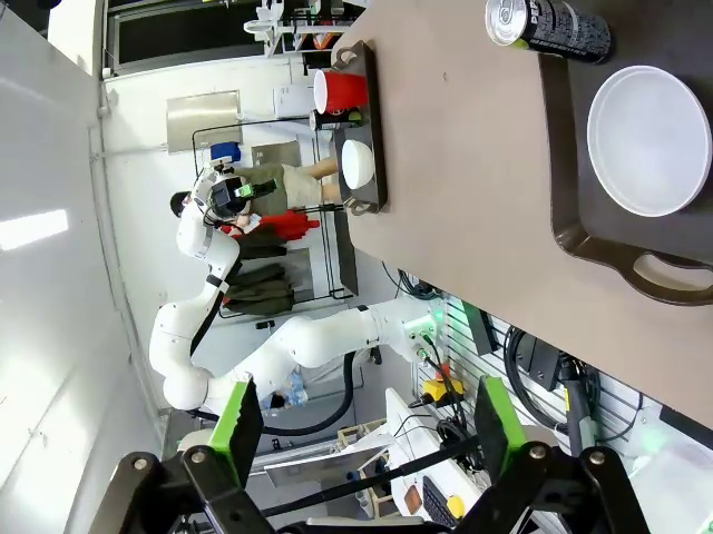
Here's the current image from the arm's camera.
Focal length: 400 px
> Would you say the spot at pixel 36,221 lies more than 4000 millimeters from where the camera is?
No.
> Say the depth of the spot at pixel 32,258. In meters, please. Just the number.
2.086
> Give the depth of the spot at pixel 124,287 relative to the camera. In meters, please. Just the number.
3.613
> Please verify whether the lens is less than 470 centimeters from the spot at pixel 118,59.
Yes.
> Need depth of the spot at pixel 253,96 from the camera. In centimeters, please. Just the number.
362.9
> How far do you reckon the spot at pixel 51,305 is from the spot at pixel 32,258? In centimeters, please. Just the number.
37.3
